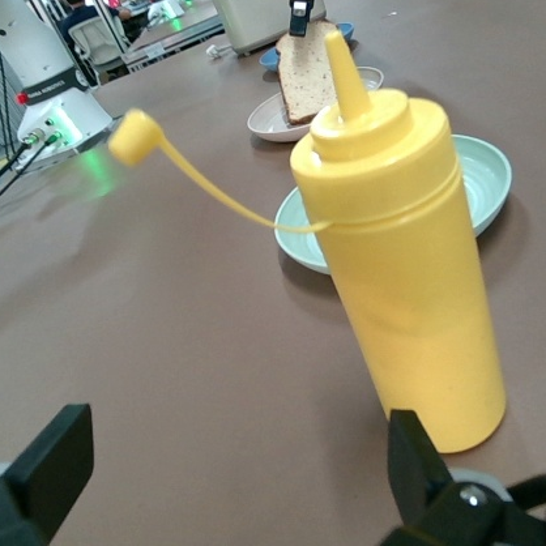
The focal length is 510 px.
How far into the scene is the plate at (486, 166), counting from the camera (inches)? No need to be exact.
Estimated at 17 inches.
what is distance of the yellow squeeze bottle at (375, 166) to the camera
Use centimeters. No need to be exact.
I'd say 17 centimeters.
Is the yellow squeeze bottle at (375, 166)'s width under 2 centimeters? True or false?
False.
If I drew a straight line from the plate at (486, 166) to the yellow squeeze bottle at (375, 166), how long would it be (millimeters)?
I'd say 294 millimeters.
